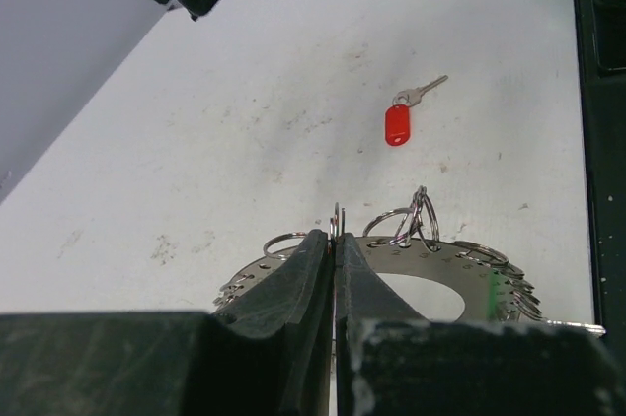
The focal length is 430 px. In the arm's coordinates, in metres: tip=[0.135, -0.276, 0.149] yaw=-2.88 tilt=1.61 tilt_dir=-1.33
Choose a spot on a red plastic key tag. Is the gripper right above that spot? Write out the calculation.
Red plastic key tag: pixel (398, 132)
Where the gripper would land: (422, 372)
Error right in the picture ≈ 0.002 m
Error up in the picture ≈ 0.201 m
Picture right, in the arm's axes = (cos(yaw), sin(yaw)) = (cos(-2.88), sin(-2.88)) = (-0.966, -0.259)
Picture up, in the arm's axes = (-sin(yaw), cos(yaw)) = (0.259, -0.966)
Move = error right × picture right + error up × picture up = 0.002 × (-0.966, -0.259) + 0.201 × (0.259, -0.966) = (0.050, -0.195) m
New position = tip + move = (0.135, -0.276) + (0.050, -0.195) = (0.185, -0.471) m
Length of the move = √(0.050² + (-0.195)²) = 0.201 m
Lined up (within 0.02 m)? 0.201 ≥ 0.02, so no
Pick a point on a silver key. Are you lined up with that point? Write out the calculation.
Silver key: pixel (410, 97)
Where the gripper would land: (422, 372)
Error right in the picture ≈ 0.017 m (measured parallel to the ground, though from here the point appears left of the landing spot)
Error up in the picture ≈ 0.248 m
Picture right, in the arm's axes = (cos(yaw), sin(yaw)) = (cos(-2.88), sin(-2.88)) = (-0.966, -0.259)
Picture up, in the arm's axes = (-sin(yaw), cos(yaw)) = (0.259, -0.966)
Move = error right × picture right + error up × picture up = 0.017 × (-0.966, -0.259) + 0.248 × (0.259, -0.966) = (0.048, -0.244) m
New position = tip + move = (0.135, -0.276) + (0.048, -0.244) = (0.183, -0.520) m
Length of the move = √(0.048² + (-0.244)²) = 0.249 m
Lined up (within 0.02 m)? 0.249 ≥ 0.02, so no
